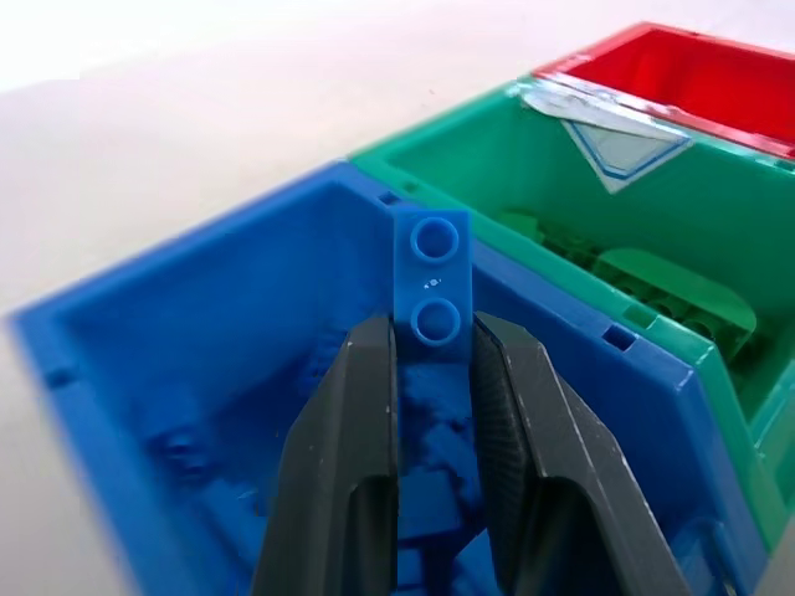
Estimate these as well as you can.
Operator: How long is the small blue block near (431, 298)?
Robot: It comes to about 2.8 centimeters.
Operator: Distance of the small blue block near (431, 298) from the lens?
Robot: I'd say 9.0 centimeters.
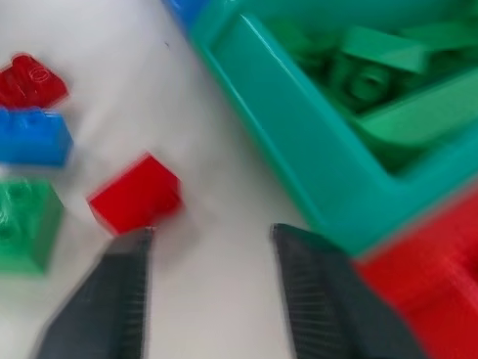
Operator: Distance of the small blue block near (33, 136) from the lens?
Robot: I'd say 17.2 centimeters.
